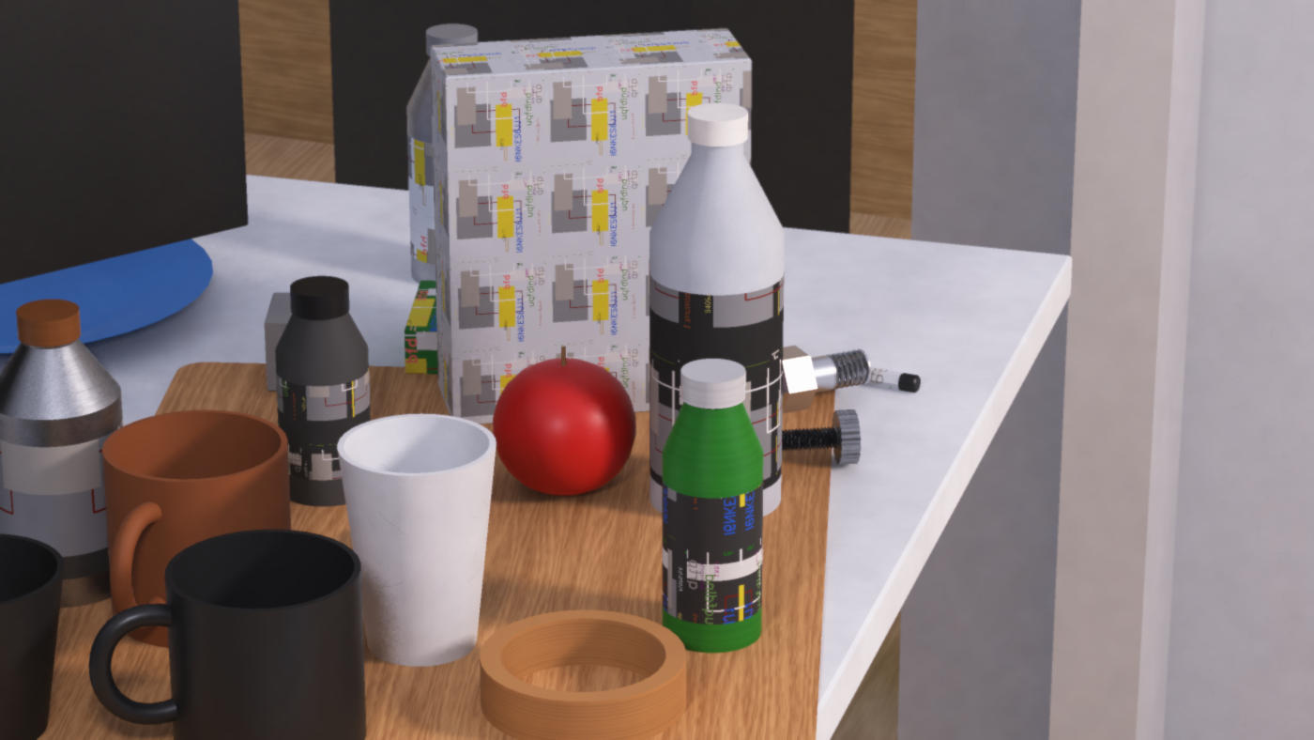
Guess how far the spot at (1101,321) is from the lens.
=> Maybe 2.8 m.
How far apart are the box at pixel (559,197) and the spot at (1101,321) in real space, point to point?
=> approx 1.0 m
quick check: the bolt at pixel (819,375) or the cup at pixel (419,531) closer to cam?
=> The cup is nearer the lens.
